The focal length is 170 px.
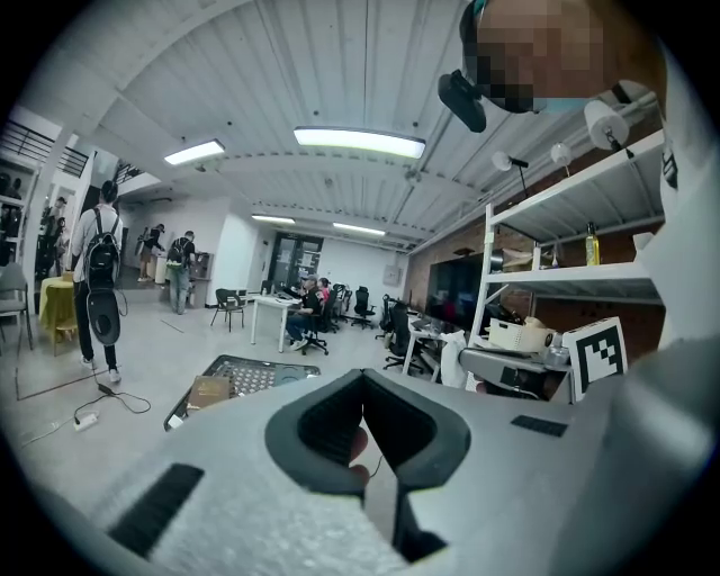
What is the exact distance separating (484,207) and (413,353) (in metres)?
2.231

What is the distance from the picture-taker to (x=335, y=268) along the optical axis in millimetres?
4798

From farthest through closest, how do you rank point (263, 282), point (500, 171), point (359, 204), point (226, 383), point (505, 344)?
point (359, 204), point (263, 282), point (500, 171), point (505, 344), point (226, 383)

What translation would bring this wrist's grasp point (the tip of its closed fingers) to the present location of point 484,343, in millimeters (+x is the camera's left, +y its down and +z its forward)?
(-804, 320, 811)

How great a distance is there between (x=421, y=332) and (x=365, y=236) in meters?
3.212

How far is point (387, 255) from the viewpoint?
4.798m

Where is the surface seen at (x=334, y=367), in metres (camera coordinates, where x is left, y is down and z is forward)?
(0.340, 1.145, 2.241)

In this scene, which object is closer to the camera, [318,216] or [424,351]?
[424,351]

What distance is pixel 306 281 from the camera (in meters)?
2.725

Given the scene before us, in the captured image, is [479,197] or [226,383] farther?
[479,197]

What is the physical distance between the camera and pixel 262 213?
4052mm

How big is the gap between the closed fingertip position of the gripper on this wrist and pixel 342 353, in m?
2.870

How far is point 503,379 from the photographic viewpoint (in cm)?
13.6

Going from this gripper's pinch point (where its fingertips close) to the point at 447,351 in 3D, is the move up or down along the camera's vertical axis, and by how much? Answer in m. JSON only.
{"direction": "down", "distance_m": 0.040}

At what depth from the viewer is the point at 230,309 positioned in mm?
2542

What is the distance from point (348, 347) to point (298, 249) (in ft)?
10.648

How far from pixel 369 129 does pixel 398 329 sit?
2.314 m

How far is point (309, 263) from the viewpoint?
4.822 m

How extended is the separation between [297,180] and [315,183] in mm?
342

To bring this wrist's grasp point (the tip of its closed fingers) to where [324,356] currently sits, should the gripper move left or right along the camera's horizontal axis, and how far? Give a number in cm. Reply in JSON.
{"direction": "left", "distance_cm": 54.7}

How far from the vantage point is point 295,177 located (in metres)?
2.612

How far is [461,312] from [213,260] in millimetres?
4849

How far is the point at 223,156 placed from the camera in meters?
1.916

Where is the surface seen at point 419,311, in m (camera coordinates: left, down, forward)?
(-1.398, 0.579, 3.788)

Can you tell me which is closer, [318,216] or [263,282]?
[263,282]

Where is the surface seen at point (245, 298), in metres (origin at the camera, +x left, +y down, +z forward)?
(3.171, 0.352, 4.247)

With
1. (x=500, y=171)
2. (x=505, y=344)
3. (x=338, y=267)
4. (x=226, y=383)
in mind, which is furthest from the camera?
(x=338, y=267)
